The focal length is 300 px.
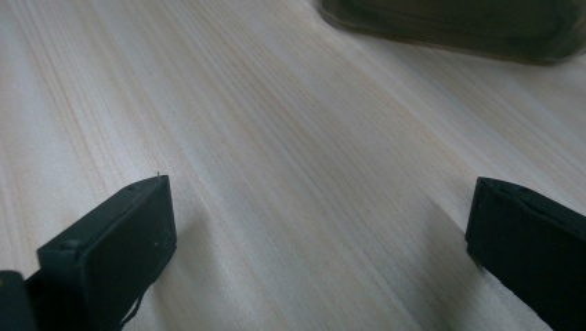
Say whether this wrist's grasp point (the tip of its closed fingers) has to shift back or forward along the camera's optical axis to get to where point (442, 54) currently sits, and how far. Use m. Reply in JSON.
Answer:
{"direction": "forward", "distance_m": 0.021}

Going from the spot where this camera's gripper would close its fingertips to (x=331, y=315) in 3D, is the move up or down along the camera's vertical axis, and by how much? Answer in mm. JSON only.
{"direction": "down", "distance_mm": 37}

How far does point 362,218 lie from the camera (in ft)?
0.326

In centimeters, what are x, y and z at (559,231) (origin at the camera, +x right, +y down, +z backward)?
(5.0, 1.2, -5.6)

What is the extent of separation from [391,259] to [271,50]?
100 millimetres

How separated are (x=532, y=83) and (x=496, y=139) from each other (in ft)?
0.120

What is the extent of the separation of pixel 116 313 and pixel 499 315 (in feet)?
0.327

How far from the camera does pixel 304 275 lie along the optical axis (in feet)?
0.299

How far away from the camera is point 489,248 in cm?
7.4

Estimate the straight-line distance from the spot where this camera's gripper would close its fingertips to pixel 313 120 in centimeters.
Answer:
2.4

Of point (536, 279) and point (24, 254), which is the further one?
point (24, 254)

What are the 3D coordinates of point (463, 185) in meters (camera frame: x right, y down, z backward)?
(0.060, 0.007, -0.104)

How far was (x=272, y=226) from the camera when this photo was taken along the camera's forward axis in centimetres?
9.8

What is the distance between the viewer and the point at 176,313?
0.086 m

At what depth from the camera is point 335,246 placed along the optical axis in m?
0.095

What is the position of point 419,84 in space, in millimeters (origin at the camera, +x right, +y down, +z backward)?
(53, -34, -125)

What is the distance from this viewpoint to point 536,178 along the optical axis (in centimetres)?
10.6

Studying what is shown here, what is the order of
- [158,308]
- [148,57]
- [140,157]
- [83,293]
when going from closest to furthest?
[83,293] < [158,308] < [140,157] < [148,57]

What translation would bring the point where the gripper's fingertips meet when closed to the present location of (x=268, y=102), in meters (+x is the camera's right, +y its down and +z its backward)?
(-0.018, -0.032, -0.009)

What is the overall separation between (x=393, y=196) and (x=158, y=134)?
0.089 metres

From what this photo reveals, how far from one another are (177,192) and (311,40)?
3.50 inches

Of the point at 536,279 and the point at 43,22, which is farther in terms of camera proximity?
the point at 43,22

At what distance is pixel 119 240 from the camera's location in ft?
0.200

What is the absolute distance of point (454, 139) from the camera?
11.3 cm

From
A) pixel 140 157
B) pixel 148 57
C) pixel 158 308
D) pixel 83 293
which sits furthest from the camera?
pixel 148 57

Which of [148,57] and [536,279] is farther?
[148,57]

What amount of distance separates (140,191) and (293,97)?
0.071m
